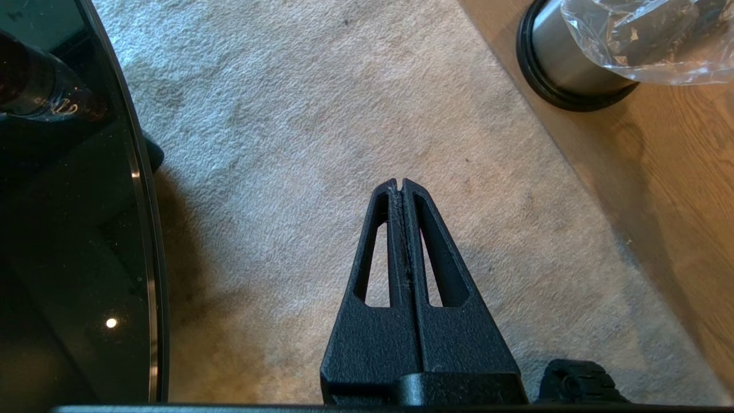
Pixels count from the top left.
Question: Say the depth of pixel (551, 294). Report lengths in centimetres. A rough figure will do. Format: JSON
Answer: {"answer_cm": 65}

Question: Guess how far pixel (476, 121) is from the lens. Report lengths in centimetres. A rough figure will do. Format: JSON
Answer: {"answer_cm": 66}

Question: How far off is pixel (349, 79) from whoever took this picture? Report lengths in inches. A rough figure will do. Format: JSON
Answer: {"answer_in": 26}

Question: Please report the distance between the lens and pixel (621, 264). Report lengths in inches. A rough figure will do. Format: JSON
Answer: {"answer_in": 26}

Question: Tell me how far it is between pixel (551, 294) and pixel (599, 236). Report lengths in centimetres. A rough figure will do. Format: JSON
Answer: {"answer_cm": 13}

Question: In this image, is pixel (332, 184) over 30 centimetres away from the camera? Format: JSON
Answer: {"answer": true}

